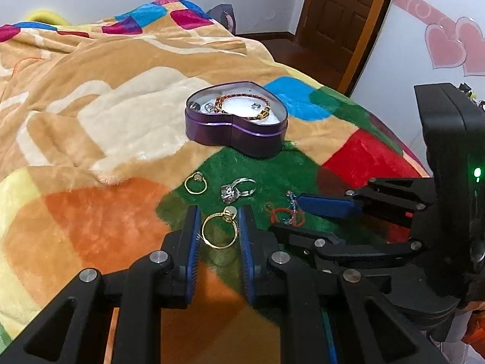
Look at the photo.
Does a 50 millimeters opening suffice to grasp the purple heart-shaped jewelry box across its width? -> no
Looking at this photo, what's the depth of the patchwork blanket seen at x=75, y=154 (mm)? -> about 201 millimeters
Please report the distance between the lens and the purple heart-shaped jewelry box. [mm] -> about 204 millimeters
